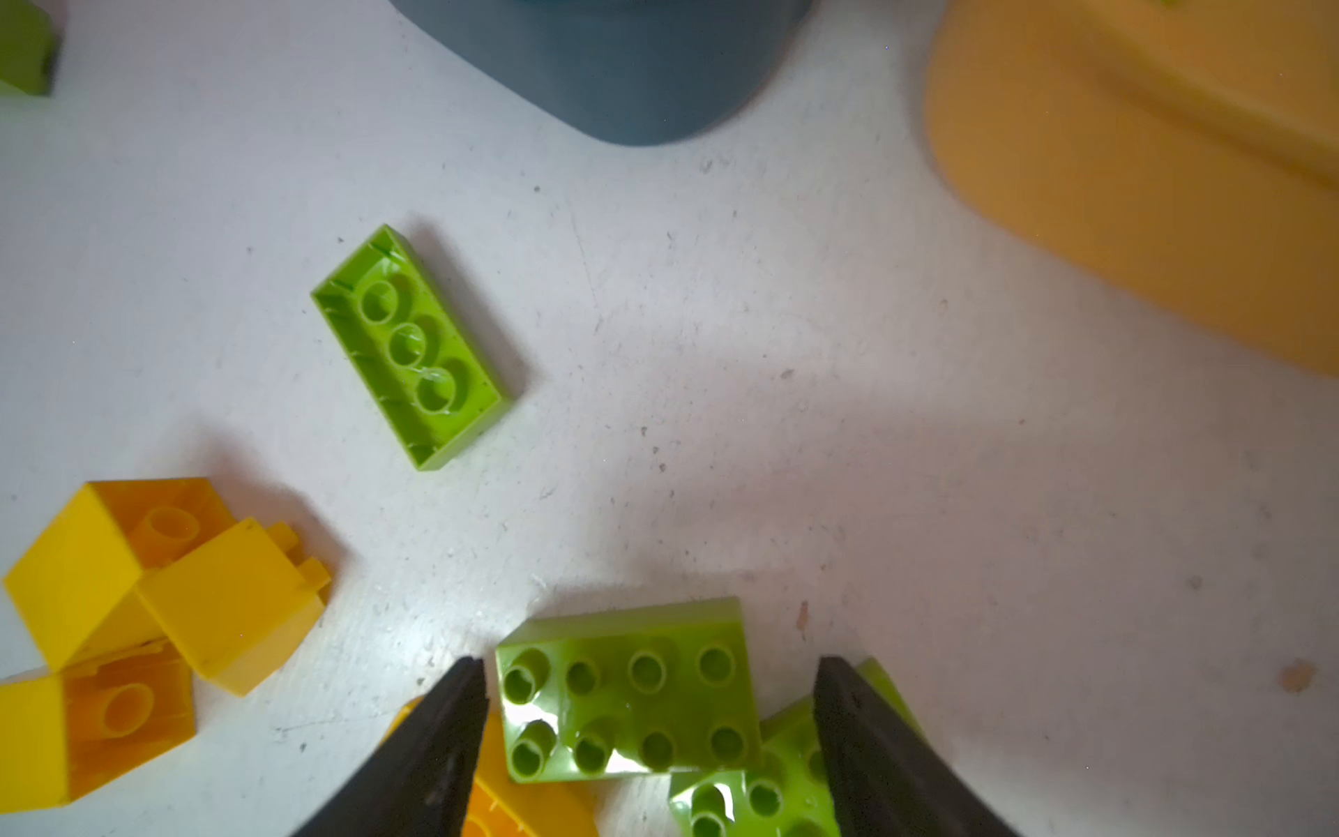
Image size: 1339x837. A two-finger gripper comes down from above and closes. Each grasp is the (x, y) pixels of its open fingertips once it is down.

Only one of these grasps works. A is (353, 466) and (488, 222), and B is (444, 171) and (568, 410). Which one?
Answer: A

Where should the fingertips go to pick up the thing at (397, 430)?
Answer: [[361, 410], [492, 293]]

